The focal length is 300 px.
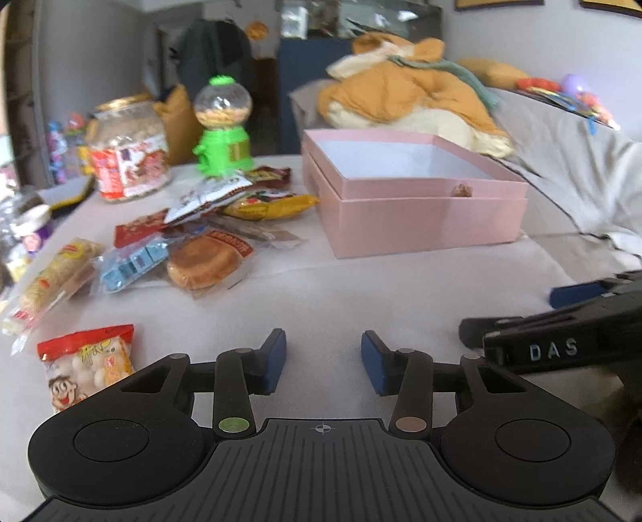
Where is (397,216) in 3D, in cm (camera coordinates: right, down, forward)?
(5.9, -3.9, 23.2)

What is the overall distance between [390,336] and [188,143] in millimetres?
1603

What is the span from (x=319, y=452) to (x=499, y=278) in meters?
0.23

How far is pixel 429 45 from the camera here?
1014mm

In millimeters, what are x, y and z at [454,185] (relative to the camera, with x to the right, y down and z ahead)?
(111, -66, 229)

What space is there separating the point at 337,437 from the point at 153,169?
410mm

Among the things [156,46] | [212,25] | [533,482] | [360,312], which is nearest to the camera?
[533,482]

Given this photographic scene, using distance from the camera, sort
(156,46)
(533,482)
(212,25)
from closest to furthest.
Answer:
(533,482) < (212,25) < (156,46)

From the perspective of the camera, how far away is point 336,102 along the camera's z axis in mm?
1016

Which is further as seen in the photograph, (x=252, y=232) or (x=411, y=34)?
(x=411, y=34)

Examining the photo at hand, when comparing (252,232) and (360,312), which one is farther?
(252,232)

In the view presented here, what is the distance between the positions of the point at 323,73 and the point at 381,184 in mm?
1505

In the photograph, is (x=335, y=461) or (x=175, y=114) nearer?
(x=335, y=461)

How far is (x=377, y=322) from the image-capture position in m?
0.19

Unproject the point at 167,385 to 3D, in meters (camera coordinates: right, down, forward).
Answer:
(-0.043, 0.033, 0.071)

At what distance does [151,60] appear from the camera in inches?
144.67

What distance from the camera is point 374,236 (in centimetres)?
23.8

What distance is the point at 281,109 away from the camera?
1469 millimetres

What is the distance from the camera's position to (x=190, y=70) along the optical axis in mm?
1058

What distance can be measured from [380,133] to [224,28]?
1.29 metres

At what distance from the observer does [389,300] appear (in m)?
0.20

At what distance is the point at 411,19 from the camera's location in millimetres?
1404

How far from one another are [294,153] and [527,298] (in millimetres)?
1593
